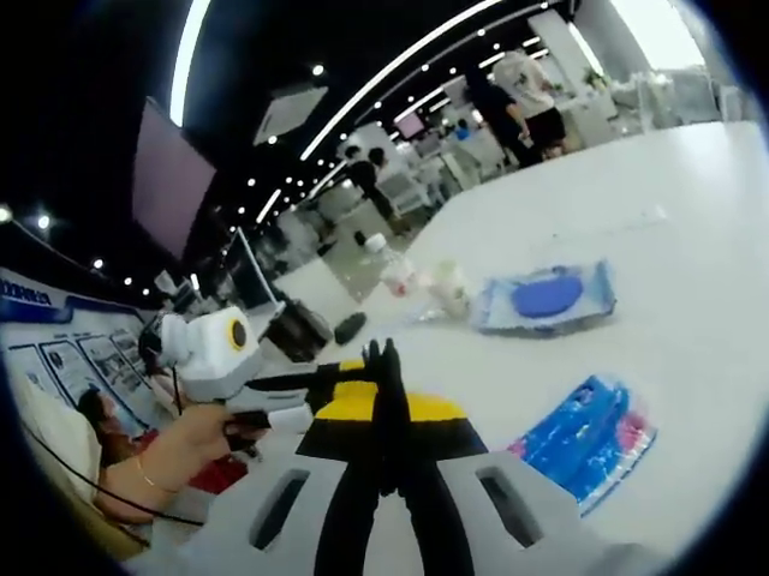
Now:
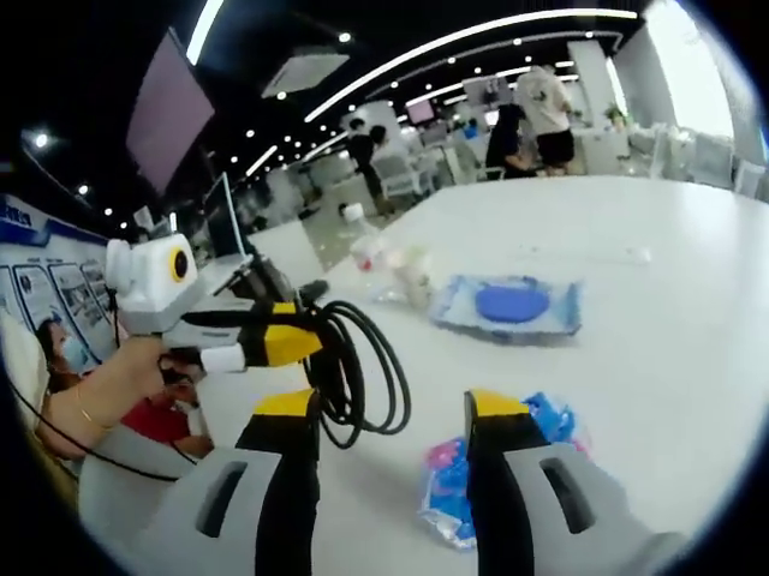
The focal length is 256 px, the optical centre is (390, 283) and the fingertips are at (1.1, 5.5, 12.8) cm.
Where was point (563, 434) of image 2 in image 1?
[619, 409]
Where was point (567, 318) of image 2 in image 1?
[602, 297]
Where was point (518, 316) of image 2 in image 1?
[556, 307]
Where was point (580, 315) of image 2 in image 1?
[613, 290]
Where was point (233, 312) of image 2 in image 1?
[299, 375]
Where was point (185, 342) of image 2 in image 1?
[250, 407]
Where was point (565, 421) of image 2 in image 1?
[619, 398]
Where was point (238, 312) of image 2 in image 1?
[304, 375]
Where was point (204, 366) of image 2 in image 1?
[272, 427]
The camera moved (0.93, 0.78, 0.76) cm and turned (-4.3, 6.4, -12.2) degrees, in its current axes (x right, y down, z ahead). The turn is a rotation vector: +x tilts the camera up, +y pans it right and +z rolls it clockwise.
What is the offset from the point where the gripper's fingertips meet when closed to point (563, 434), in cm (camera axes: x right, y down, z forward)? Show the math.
Match in image 1: (619, 409)
Lens distortion: too large to triangulate
Estimated depth ≈ 13.6 cm
Right of the camera ≈ 13.3 cm
Down from the camera ≈ 11.6 cm
Offset = (right, down, depth) - fingertips = (13.3, 11.6, 13.6) - (1.1, 5.5, 12.8) = (12.2, 6.1, 0.8) cm
Between the fingers? no
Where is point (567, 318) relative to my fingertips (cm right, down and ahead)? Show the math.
Match in image 1: (602, 297)
Lens distortion: too large to triangulate
Estimated depth ≈ 25.0 cm
Right of the camera ≈ 21.3 cm
Down from the camera ≈ 4.2 cm
Offset = (right, down, depth) - fingertips = (21.3, 4.2, 25.0) - (1.1, 5.5, 12.8) = (20.2, -1.3, 12.2) cm
Between the fingers? no
